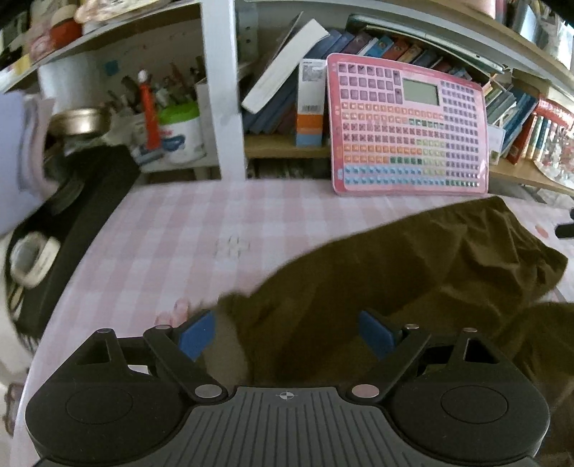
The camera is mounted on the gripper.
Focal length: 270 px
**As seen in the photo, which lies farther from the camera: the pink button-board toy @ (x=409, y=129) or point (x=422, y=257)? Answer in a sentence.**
Checking the pink button-board toy @ (x=409, y=129) against point (x=422, y=257), the farther from the camera turns out to be the pink button-board toy @ (x=409, y=129).

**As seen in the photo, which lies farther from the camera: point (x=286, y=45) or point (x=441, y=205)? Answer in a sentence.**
Checking point (x=286, y=45) against point (x=441, y=205), the farther from the camera turns out to be point (x=441, y=205).

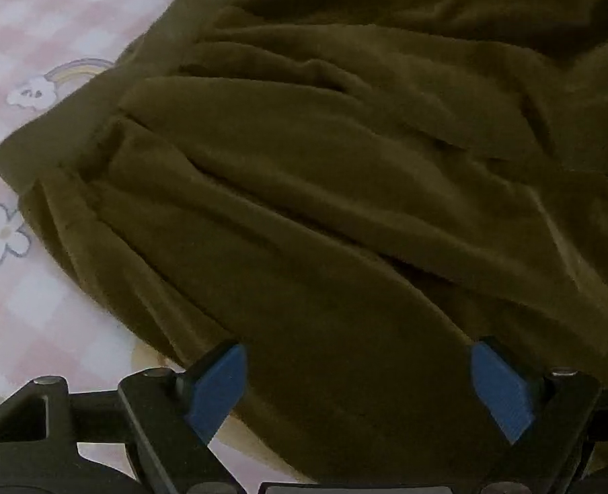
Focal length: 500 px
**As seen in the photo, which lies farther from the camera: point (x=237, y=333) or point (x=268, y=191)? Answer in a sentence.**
Checking point (x=237, y=333) against point (x=268, y=191), the farther from the camera turns out to be point (x=268, y=191).

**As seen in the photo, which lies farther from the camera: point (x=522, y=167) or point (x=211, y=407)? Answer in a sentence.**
Checking point (x=522, y=167) against point (x=211, y=407), the farther from the camera turns out to be point (x=522, y=167).

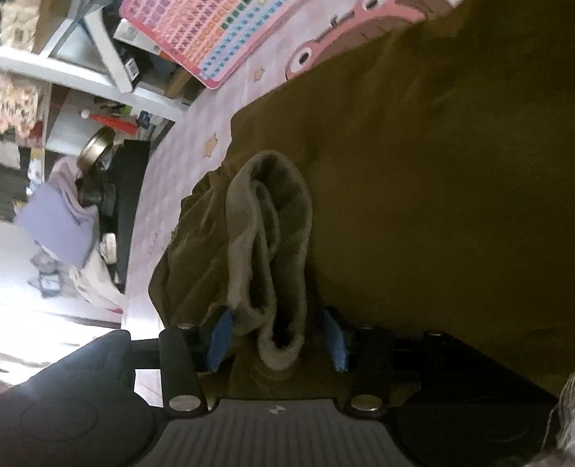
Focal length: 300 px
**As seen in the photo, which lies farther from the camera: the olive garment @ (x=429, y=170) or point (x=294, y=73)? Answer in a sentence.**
Checking the olive garment @ (x=429, y=170) against point (x=294, y=73), the farther from the camera turns out to be point (x=294, y=73).

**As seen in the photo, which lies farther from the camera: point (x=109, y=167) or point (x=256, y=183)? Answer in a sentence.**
Checking point (x=109, y=167) against point (x=256, y=183), the farther from the camera turns out to be point (x=109, y=167).

